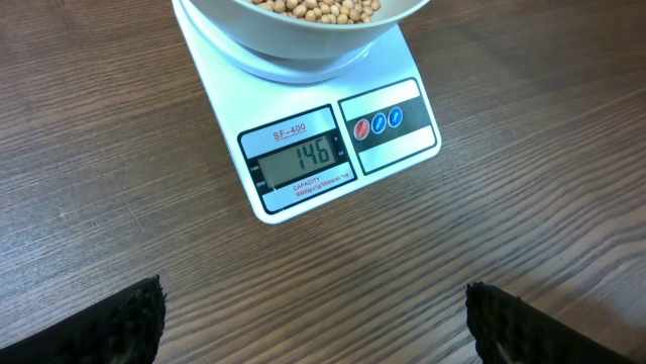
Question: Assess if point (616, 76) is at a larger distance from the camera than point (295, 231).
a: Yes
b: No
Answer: a: Yes

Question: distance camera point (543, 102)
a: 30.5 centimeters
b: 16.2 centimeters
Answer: a: 30.5 centimeters

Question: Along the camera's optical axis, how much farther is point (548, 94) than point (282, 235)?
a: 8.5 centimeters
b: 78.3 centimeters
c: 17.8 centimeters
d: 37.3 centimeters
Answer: a: 8.5 centimeters

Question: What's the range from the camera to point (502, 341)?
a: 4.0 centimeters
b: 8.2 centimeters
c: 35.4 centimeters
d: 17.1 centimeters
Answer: b: 8.2 centimeters

